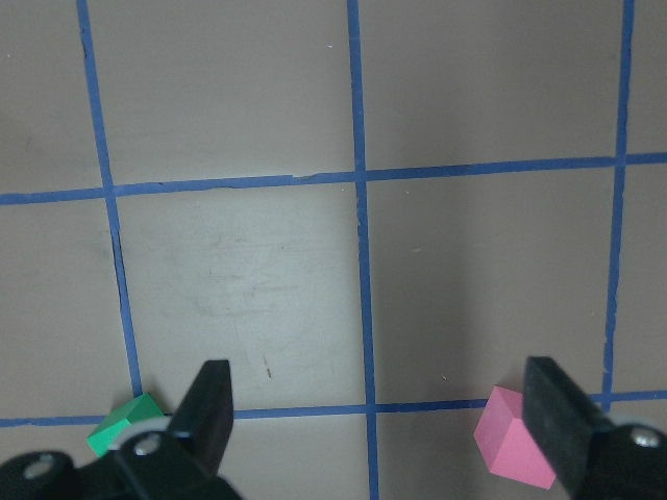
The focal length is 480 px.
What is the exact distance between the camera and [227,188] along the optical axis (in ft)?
1.52

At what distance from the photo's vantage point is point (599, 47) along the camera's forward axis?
437 mm

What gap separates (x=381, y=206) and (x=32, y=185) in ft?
1.11

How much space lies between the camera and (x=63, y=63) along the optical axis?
1.466ft

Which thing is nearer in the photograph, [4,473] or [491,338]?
[4,473]

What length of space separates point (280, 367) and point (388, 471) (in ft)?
0.53

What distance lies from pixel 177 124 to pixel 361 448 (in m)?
0.38

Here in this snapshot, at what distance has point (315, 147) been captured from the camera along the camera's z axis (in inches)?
17.92

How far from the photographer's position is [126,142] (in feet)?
1.50

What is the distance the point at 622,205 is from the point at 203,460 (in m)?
0.47

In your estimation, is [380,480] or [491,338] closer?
[491,338]

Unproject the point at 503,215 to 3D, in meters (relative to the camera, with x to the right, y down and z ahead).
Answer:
(0.159, -0.033, 0.462)

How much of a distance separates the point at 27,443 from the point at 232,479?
0.732 ft

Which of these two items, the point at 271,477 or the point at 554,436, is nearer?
the point at 554,436

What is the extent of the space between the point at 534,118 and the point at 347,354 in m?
0.29

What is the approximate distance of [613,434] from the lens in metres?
0.10

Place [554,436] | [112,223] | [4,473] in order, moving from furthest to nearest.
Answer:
[112,223] > [554,436] > [4,473]

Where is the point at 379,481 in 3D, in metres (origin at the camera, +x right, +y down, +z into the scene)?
(0.045, 0.248, 0.514)

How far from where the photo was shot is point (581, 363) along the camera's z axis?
0.48 metres

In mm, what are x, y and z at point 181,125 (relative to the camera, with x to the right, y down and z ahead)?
(-147, -117, 454)

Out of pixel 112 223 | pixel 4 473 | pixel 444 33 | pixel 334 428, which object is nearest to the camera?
pixel 4 473

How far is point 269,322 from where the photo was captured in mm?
486

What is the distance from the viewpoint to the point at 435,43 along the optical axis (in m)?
0.44
